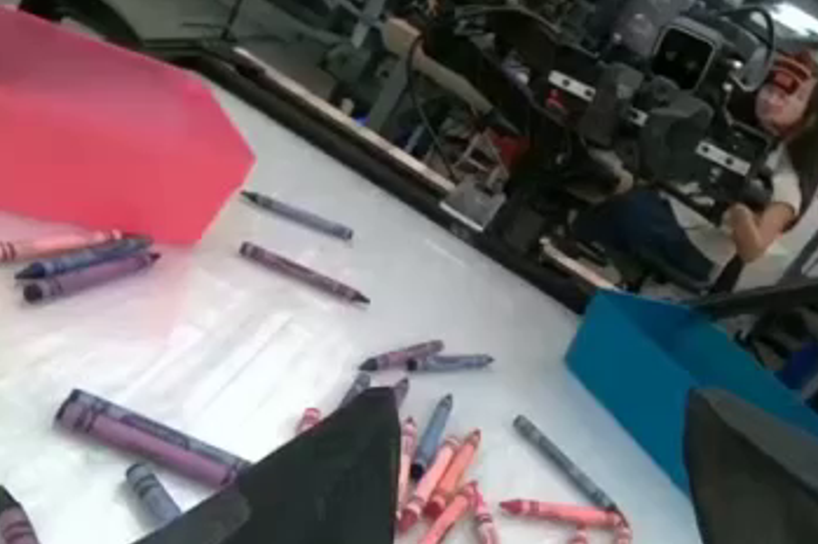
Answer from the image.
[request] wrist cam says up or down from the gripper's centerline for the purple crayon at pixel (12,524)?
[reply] down
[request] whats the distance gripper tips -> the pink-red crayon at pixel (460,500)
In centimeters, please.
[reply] 29.8
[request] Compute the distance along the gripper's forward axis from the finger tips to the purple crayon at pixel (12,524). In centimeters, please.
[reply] 11.0
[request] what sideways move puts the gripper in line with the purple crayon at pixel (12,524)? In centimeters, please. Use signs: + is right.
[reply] -16.1
